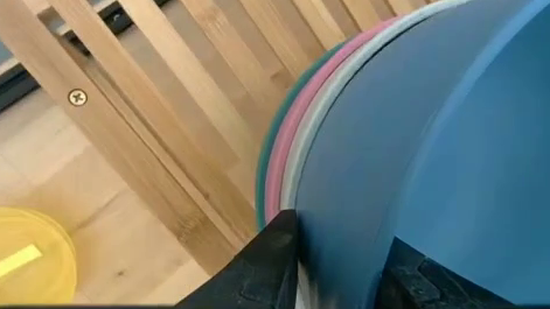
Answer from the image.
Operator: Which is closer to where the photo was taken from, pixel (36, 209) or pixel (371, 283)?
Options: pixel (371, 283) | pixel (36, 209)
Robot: pixel (371, 283)
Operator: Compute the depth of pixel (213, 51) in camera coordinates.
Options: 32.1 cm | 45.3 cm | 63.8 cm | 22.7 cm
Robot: 22.7 cm
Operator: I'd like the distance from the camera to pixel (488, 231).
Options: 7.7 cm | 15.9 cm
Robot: 15.9 cm
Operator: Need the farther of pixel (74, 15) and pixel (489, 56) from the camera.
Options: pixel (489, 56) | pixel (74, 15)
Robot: pixel (74, 15)
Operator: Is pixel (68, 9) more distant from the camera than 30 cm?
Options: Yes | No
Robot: No
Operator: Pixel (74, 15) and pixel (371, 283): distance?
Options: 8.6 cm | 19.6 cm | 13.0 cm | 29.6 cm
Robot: 19.6 cm
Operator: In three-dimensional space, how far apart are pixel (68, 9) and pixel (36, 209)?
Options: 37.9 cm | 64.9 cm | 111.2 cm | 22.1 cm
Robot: 22.1 cm
